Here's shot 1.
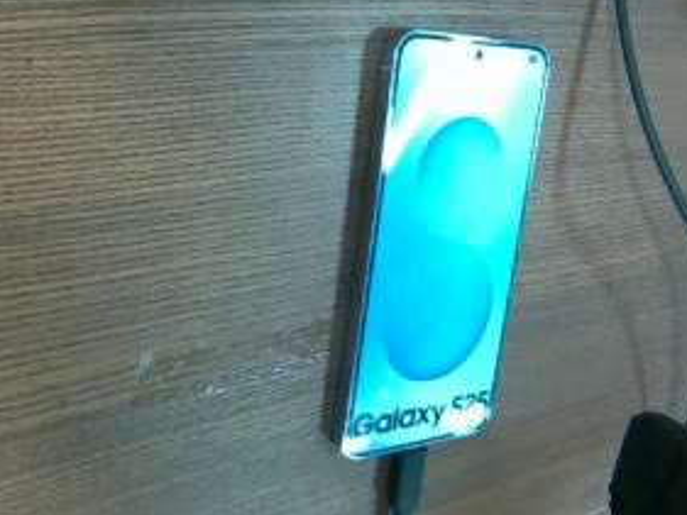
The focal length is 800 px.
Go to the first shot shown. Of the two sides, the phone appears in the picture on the right.
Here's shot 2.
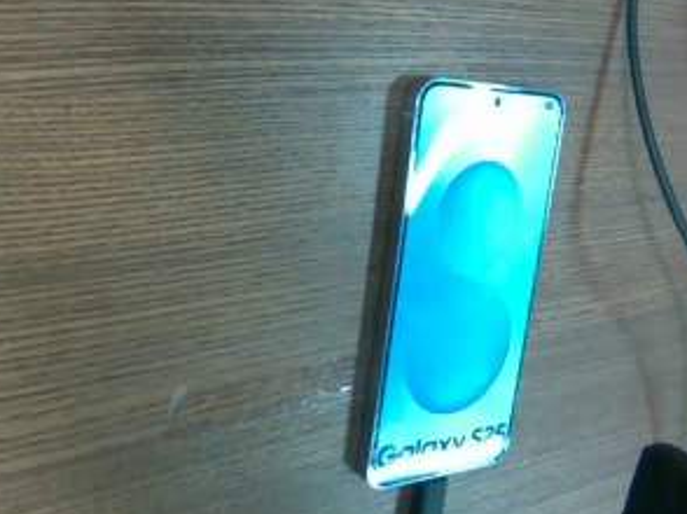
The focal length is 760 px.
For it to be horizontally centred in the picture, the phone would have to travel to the left.
